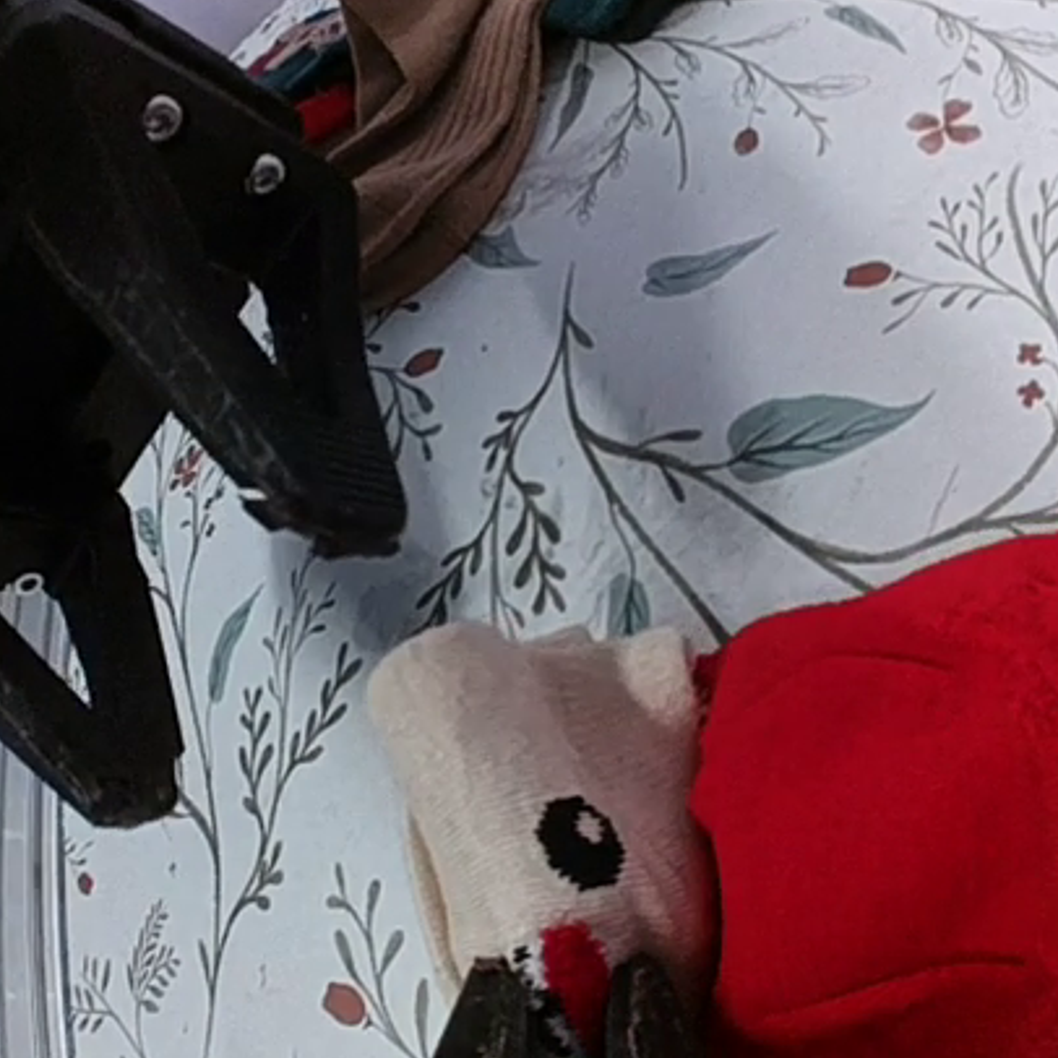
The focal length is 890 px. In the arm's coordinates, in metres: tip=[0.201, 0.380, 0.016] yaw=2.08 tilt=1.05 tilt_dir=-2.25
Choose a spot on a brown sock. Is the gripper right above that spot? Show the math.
Brown sock: pixel (441, 3)
Going straight down, the gripper lands at: (570, 992)
Error right in the image ≈ -0.036 m
Error up in the image ≈ 0.248 m
Image right, in the arm's axes = (cos(yaw), sin(yaw)) = (cos(2.08), sin(2.08)) = (-0.487, 0.873)
Image up, in the arm's axes = (-sin(yaw), cos(yaw)) = (-0.873, -0.487)
Move = error right * image right + error up * image up = -0.036 * (-0.487, 0.873) + 0.248 * (-0.873, -0.487) = (-0.199, -0.152) m
Goal = tip + move = (0.201, 0.380) + (-0.199, -0.152) = (0.002, 0.228) m
Distance to move = sqrt((-0.199)^2 + (-0.152)^2) = 0.250 m
Lined up (within 0.02 m)? 0.250 >= 0.02, so no
